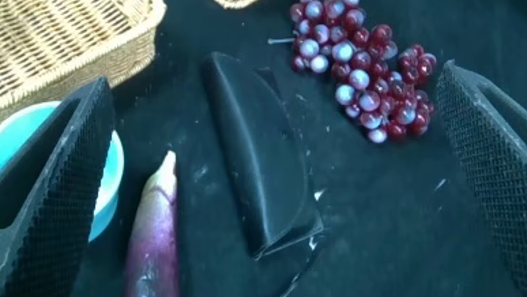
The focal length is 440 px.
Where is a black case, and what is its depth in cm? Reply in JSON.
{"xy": [262, 164], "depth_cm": 35.4}
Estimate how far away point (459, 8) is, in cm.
56.6
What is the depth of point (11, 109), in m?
0.298
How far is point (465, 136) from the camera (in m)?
0.110
